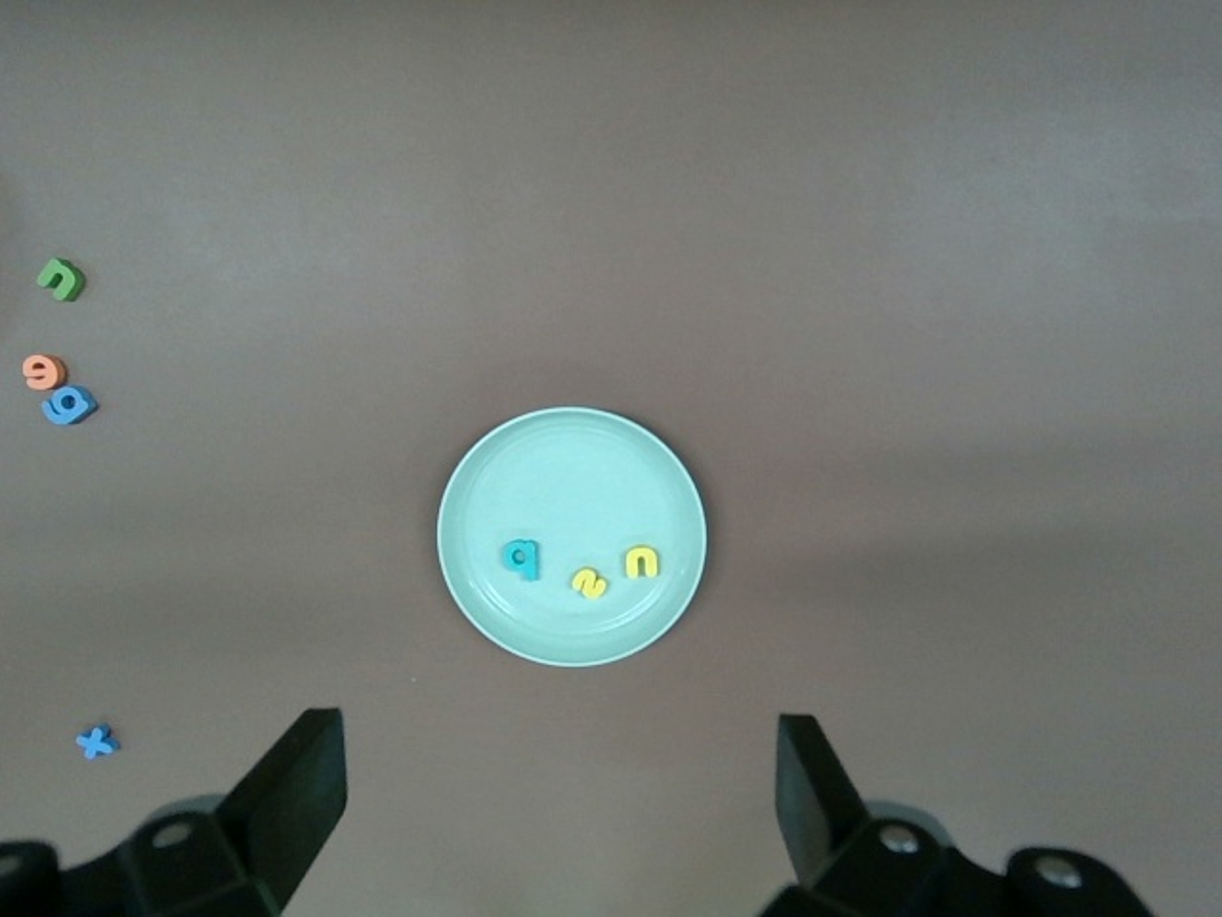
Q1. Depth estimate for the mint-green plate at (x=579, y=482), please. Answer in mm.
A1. Approximately 554 mm.

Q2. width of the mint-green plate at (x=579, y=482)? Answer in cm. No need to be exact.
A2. Somewhere near 20 cm.

